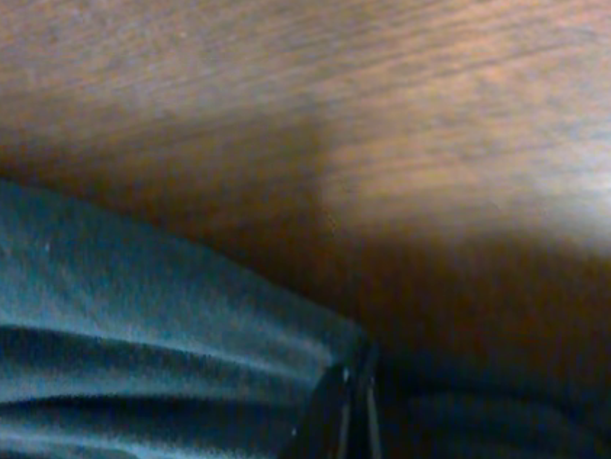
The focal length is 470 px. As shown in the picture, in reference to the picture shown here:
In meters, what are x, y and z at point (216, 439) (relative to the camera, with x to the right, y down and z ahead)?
(-0.026, 0.063, 0.146)

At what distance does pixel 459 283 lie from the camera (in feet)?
0.384

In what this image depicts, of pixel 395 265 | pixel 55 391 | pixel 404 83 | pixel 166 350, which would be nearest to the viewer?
pixel 404 83

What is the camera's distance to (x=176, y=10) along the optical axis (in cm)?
11.4

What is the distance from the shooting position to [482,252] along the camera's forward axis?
11.1cm

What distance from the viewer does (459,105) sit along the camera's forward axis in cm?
9.9

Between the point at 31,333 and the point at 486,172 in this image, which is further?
the point at 31,333

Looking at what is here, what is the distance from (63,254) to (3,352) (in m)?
0.049

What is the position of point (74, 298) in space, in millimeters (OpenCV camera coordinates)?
(-68, 20, 148)

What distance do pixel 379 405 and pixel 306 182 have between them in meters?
0.063

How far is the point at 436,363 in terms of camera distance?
130 millimetres

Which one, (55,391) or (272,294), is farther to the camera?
(55,391)

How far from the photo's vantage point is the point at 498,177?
0.102m

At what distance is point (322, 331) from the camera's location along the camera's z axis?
13.0 cm

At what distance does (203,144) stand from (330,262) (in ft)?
0.150

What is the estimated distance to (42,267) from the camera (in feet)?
0.492

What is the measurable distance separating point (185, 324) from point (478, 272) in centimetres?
8.2

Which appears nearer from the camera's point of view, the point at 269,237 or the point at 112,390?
the point at 269,237

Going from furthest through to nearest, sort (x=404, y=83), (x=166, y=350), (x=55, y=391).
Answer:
(x=55, y=391) > (x=166, y=350) > (x=404, y=83)

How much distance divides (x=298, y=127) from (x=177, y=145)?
0.118 feet

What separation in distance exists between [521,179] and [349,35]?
0.050 m

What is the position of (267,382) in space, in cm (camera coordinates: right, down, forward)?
(-1.0, 4.4, 13.9)

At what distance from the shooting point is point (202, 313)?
0.445ft
